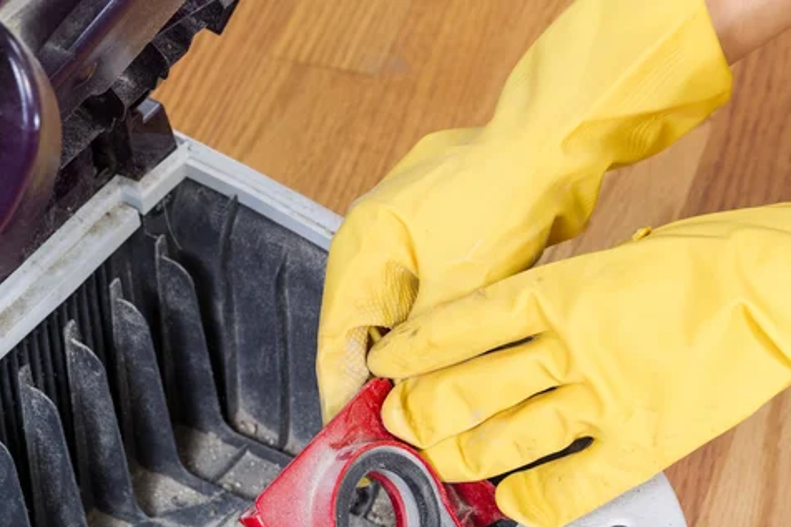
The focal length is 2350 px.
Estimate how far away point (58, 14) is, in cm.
75.8
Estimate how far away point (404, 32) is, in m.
1.20
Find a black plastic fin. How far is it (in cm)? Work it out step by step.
Location: (98, 433)
Edges: (72, 323), (117, 516)
Span in the image = √((117 − 72)² + (516 − 323)²) = 198 px
Actual span ≈ 7.7 cm
Depth = focal length × actual span ÷ span in the image = 2350 × 7.7 ÷ 198 = 91.4 cm
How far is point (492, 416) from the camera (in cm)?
82.4
